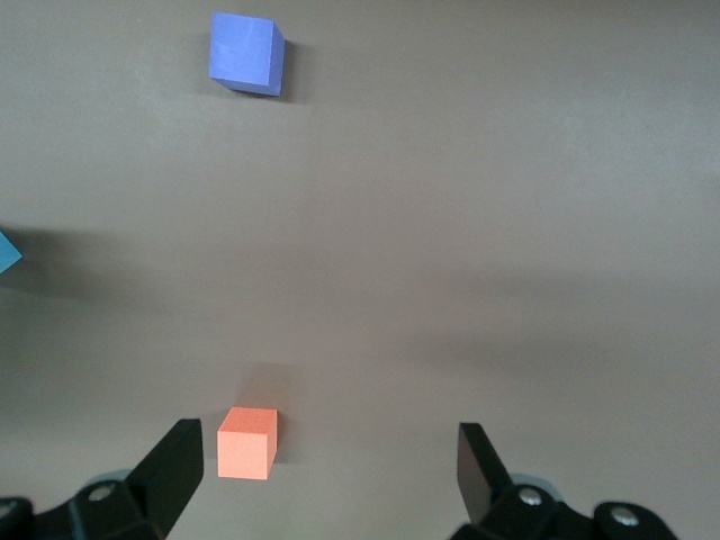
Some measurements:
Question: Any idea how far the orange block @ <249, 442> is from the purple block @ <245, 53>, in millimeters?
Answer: Around 432 mm

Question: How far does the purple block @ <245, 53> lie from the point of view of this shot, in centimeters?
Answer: Around 42 cm

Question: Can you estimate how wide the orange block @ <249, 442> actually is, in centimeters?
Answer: Around 7 cm

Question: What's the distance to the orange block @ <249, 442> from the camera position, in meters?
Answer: Around 0.52 m

